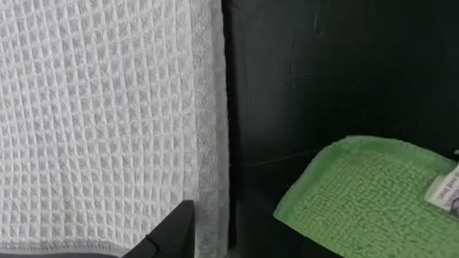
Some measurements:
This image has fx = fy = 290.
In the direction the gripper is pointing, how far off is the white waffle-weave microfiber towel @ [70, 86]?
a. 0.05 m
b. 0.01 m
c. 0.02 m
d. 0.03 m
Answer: a.
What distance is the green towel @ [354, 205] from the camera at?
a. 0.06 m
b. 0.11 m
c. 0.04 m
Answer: b.
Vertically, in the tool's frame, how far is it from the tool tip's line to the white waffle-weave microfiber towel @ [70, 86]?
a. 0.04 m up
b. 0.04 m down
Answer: a.
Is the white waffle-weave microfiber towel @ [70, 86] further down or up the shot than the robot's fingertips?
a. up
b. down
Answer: a.
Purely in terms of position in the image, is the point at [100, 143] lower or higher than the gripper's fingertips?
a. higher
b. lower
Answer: a.
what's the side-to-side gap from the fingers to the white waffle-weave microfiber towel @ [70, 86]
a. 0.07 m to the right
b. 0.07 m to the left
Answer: b.
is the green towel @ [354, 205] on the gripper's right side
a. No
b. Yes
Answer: b.
